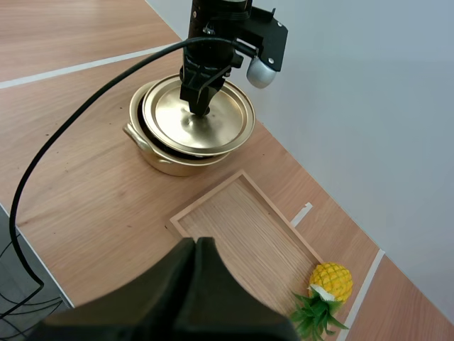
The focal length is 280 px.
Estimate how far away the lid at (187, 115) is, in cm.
42.0
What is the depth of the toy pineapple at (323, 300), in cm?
35.7
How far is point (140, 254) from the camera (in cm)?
35.7
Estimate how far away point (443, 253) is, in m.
0.459
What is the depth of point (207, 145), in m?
0.385
